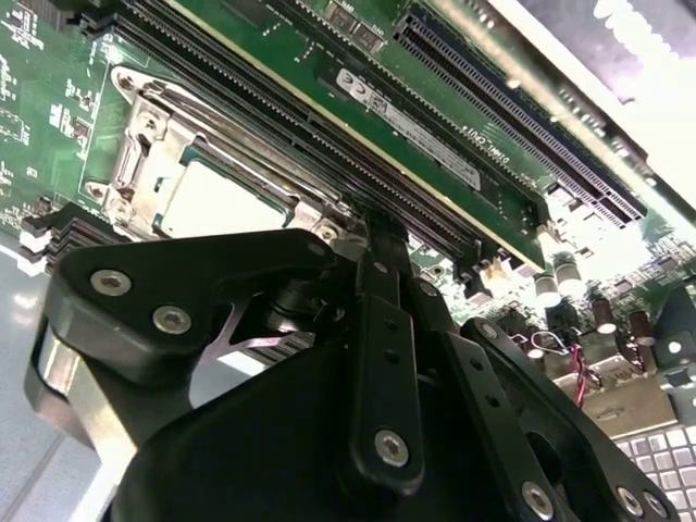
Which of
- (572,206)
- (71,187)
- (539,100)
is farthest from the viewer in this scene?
(71,187)

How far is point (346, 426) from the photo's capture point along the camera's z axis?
0.218 feet

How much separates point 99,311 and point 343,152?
8.8 cm

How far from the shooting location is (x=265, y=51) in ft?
0.309

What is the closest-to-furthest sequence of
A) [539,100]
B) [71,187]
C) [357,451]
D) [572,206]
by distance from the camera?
1. [357,451]
2. [539,100]
3. [572,206]
4. [71,187]

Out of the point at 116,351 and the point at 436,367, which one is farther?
the point at 436,367

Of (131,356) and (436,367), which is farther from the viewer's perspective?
(436,367)

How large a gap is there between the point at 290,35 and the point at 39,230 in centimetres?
13.6

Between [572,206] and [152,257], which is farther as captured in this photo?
[572,206]

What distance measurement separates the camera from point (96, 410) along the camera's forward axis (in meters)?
0.069

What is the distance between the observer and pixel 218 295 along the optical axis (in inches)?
3.44

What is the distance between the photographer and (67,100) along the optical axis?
0.145 m

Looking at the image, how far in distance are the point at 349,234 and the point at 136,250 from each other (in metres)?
0.082

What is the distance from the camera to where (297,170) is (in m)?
0.146

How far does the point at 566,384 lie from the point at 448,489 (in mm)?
131

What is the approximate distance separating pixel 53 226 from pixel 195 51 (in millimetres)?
104

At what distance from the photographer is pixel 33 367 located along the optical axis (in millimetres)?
79

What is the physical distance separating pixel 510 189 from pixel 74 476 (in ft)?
0.649

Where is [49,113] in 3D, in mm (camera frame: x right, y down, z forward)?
(-105, -51, 151)

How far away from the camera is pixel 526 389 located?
10.3 cm

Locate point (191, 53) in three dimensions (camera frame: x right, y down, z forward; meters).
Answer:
(-0.044, -0.058, 0.122)

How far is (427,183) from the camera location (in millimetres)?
104

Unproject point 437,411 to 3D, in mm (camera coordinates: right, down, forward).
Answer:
(18, 31, 86)
